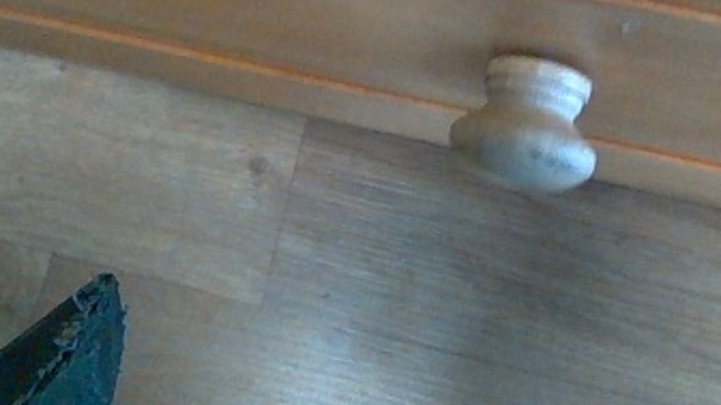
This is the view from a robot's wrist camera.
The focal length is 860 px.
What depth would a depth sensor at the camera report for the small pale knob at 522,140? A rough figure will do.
~5 in
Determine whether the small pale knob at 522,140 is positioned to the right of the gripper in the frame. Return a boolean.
true
